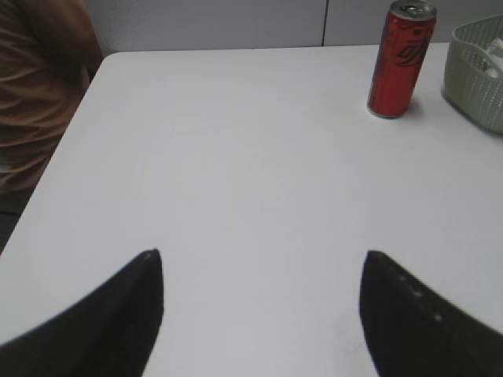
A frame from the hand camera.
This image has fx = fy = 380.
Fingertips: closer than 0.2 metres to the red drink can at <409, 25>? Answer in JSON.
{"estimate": false}

